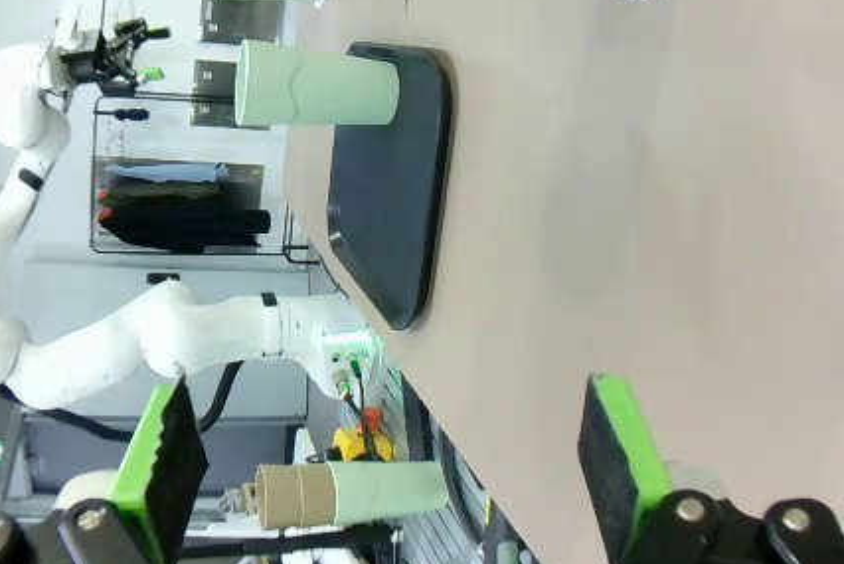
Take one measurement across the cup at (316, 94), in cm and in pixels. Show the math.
Real span ≈ 6.9 cm
Edges: (313, 124), (320, 55)
Span in the image = sqrt((320 - 313)^2 + (124 - 55)^2) = 69 px
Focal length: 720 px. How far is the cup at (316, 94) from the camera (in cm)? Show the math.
Depth = focal length * real span / span in the image = 720 * 6.9 / 69 = 72.0 cm
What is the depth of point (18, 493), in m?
4.580
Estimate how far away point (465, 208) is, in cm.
57.3
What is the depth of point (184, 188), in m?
4.388
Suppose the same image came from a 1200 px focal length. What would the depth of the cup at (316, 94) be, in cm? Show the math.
Depth = focal length * real span / span in the image = 1200 * 6.9 / 69 = 120.0 cm
